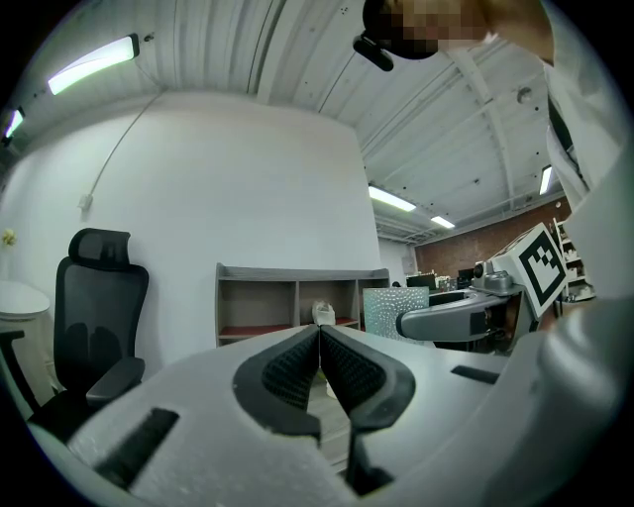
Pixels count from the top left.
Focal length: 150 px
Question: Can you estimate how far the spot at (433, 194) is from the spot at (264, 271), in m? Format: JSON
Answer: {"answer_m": 3.43}

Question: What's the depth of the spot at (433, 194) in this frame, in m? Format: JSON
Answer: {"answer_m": 2.50}

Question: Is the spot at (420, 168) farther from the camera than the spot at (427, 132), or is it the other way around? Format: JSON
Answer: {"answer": "spot at (420, 168)"}

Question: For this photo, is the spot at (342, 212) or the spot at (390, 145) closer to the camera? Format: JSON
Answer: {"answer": "spot at (342, 212)"}

